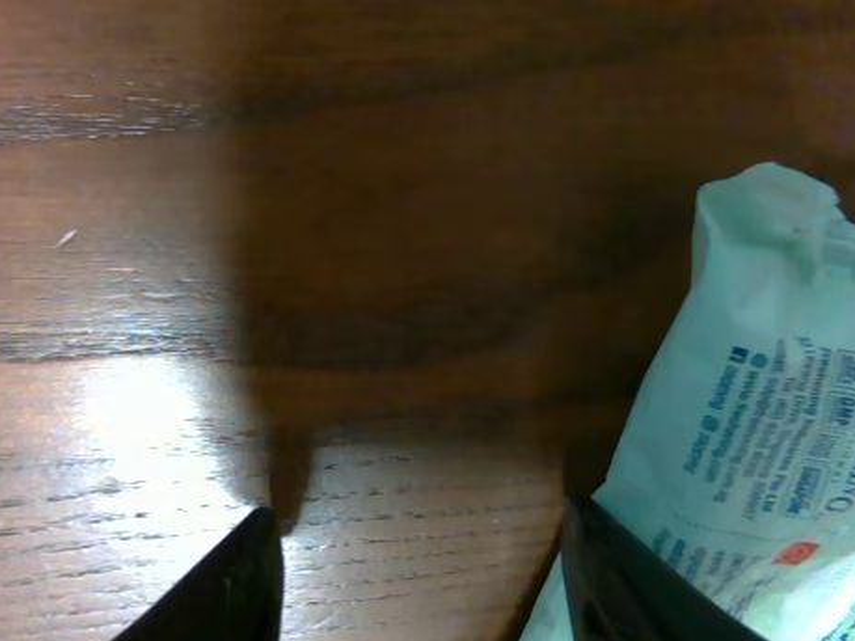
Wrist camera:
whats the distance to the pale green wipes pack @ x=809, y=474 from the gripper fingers Looks like 5.9 centimeters.
